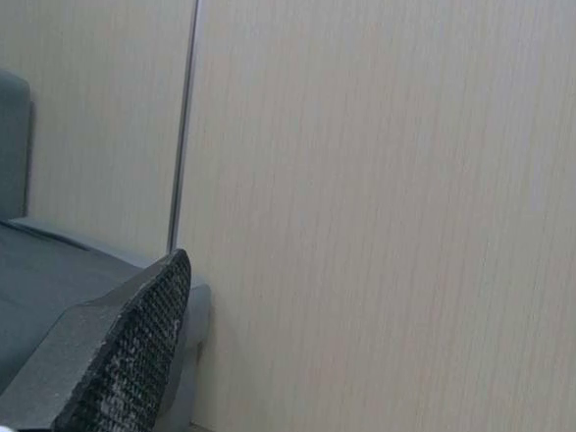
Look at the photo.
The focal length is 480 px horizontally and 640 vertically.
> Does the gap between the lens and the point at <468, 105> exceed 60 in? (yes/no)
No
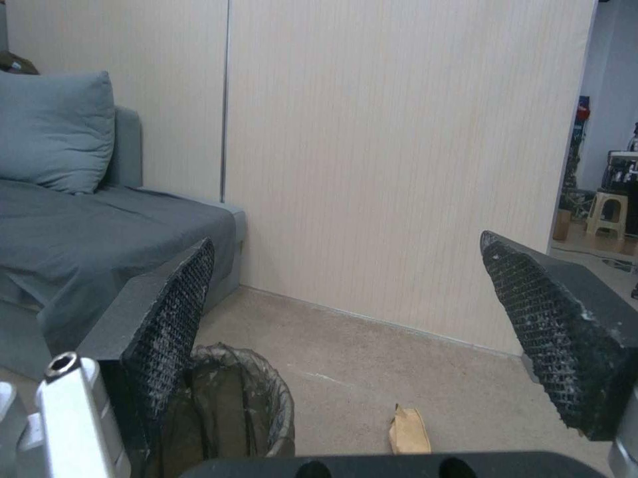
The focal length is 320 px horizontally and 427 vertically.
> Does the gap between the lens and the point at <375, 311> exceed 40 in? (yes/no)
Yes
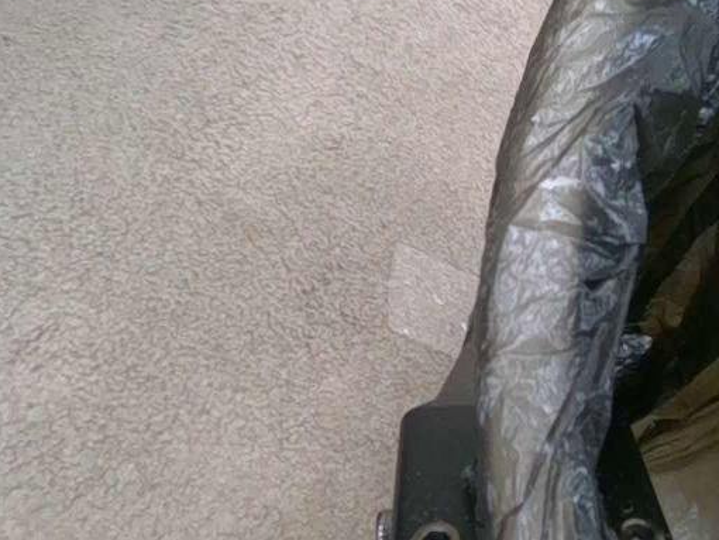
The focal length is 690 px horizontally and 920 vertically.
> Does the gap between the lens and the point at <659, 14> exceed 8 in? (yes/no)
No
